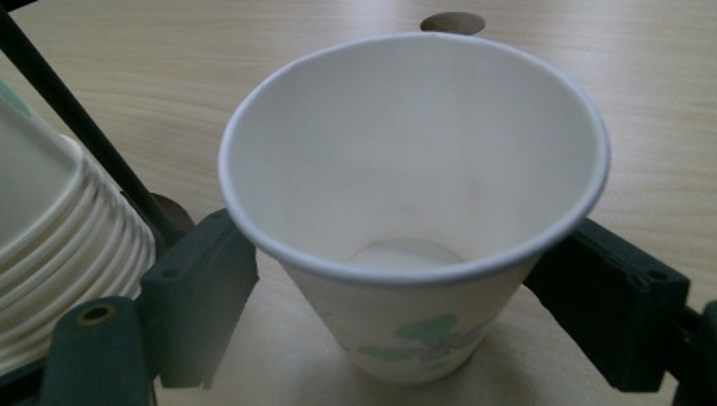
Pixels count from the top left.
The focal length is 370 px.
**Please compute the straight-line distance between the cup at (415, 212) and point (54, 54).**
15.4 inches.

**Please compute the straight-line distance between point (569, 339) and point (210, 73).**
10.8 inches.

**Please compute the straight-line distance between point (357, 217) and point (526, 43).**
8.3 inches.

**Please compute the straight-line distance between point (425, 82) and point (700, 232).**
4.9 inches.

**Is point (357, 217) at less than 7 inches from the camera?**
Yes.

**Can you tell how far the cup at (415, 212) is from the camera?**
4.6 inches.

